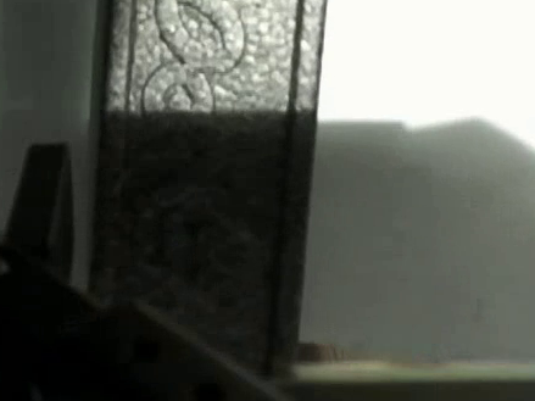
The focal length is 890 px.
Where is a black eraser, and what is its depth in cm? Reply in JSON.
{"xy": [213, 94], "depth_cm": 22.7}
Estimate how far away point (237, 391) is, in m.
0.084
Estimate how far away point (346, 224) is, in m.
0.230
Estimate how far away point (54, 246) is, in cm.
12.9
